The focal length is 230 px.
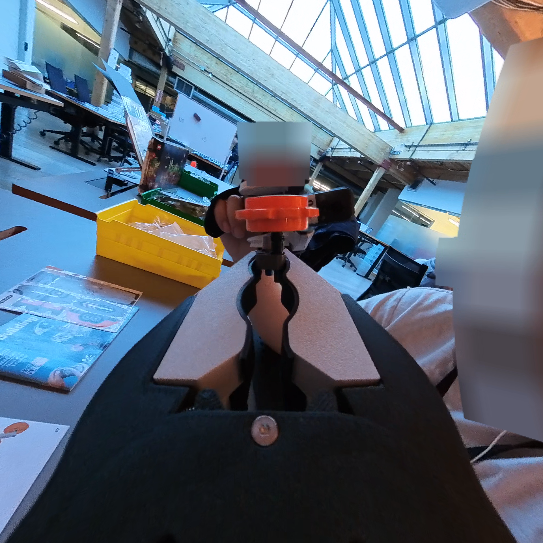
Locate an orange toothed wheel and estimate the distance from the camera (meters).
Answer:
[276, 213], 0.100 meters

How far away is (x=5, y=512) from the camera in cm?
18.6

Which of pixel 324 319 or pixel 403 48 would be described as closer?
pixel 324 319

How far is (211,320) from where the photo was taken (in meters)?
0.083

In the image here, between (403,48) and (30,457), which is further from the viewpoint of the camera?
(403,48)

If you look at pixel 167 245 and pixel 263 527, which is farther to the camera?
pixel 167 245

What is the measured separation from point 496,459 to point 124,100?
5.183ft

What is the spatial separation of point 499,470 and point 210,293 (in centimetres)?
36.8

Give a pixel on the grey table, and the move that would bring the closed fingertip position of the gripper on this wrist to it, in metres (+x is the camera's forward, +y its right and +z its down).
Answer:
(58,241), offset (0.357, -0.475, -0.054)

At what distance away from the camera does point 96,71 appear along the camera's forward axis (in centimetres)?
498.5

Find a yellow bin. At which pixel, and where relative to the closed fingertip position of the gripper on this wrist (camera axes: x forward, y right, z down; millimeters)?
[152,252], offset (383, -278, -29)

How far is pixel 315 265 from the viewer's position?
1.342 metres

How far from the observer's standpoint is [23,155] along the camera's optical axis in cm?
268.9

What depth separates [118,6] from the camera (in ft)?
14.624

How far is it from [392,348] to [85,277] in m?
0.553

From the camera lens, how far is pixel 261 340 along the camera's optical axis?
491 millimetres

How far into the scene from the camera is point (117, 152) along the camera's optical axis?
4.681 m

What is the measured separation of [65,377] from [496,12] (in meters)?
3.342

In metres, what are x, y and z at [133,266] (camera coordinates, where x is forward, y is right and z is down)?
(0.551, -0.335, -0.011)

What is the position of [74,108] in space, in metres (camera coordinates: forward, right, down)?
(3.441, -2.971, -2.458)
